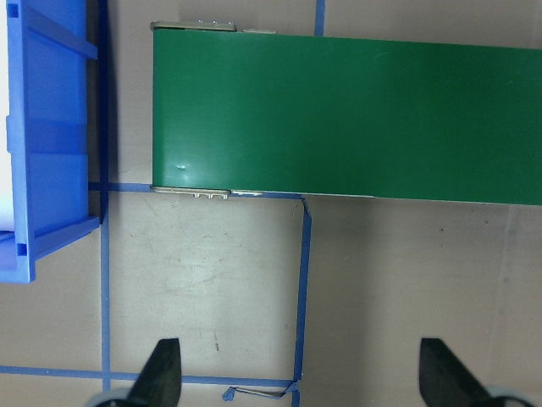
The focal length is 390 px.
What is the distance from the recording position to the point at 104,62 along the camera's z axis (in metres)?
0.437

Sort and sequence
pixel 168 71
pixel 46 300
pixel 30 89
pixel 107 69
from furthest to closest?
pixel 46 300
pixel 107 69
pixel 168 71
pixel 30 89

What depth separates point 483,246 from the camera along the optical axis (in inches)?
18.42

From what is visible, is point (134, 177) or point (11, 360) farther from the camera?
point (11, 360)

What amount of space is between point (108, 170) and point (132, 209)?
0.052 metres

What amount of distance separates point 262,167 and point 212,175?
0.163 feet

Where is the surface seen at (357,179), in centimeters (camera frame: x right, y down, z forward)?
(8.3, -2.5, 38.4)

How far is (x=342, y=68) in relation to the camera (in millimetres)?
372

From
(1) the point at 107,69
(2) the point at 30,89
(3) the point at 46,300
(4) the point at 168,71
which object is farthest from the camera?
(3) the point at 46,300

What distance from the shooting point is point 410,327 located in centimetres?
48.1

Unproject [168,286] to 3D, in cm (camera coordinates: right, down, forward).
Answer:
(-12.6, 9.8, 47.3)

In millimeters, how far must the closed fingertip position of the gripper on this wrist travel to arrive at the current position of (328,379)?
371

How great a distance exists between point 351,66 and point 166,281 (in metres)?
0.318

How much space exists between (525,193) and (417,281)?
0.155 metres

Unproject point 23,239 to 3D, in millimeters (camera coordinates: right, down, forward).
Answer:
(-207, 28, 324)

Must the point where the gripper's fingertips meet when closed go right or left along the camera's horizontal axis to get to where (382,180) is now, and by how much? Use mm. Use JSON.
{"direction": "right", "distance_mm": 94}

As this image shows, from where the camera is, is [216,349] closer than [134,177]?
No

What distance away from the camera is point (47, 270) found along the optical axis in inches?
18.50

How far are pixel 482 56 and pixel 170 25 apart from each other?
0.968ft

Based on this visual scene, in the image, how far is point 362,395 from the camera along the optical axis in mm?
493

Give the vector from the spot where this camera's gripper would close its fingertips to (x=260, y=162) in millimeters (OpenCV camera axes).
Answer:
(-25, -99, 223)

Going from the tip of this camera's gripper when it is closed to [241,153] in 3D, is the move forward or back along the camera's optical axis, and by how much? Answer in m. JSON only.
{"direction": "forward", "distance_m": 0.223}

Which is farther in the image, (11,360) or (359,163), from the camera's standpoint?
(11,360)

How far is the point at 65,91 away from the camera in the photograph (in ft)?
1.278

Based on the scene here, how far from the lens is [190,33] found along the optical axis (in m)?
0.367

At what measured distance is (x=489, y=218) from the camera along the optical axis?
0.463 metres

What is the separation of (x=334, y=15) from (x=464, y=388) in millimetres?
412
